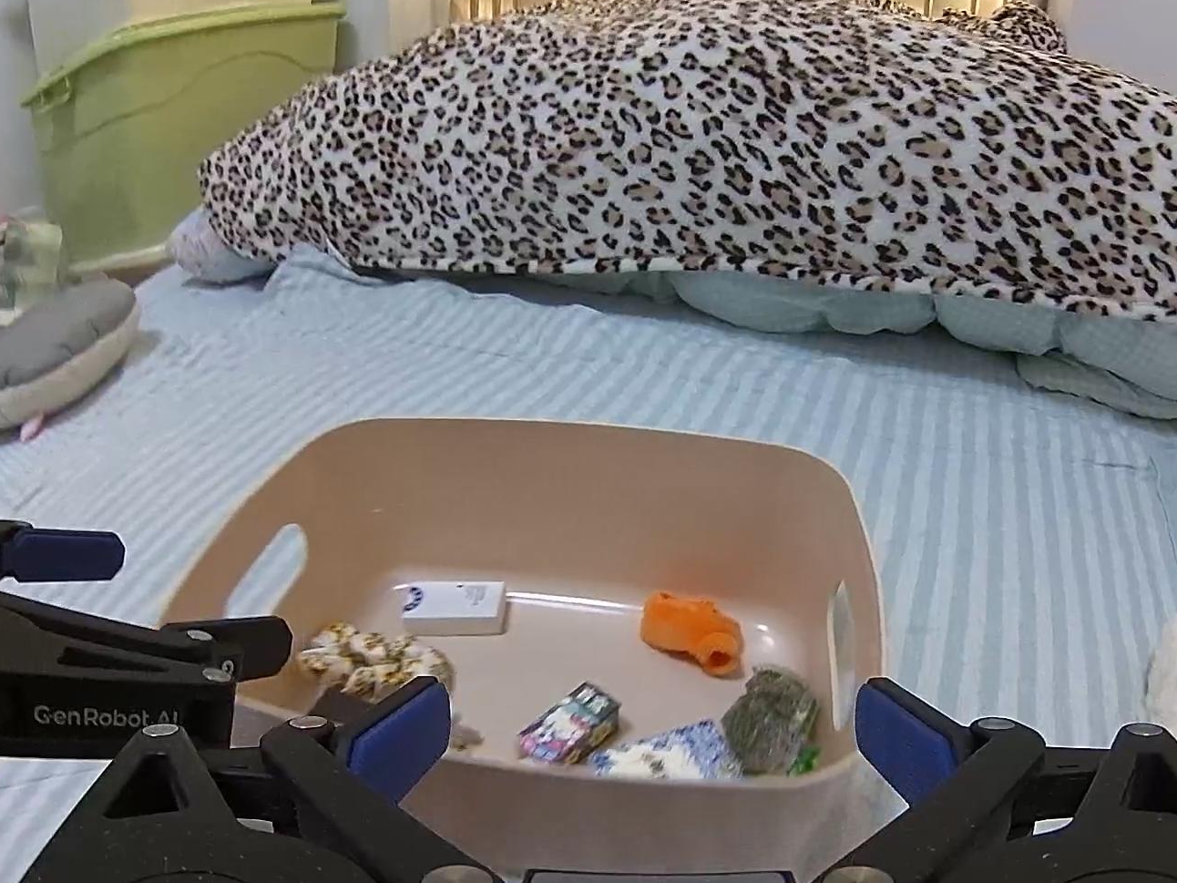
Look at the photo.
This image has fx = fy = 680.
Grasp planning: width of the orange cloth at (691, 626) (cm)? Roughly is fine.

4 centimetres.

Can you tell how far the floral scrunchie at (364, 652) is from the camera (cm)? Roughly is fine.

35 centimetres.

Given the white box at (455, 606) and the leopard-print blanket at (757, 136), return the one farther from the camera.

The leopard-print blanket.

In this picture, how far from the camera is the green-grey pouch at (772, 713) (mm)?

310 millimetres.

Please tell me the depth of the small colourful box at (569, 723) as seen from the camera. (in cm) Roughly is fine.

32 centimetres.

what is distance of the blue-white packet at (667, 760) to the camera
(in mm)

303 millimetres.

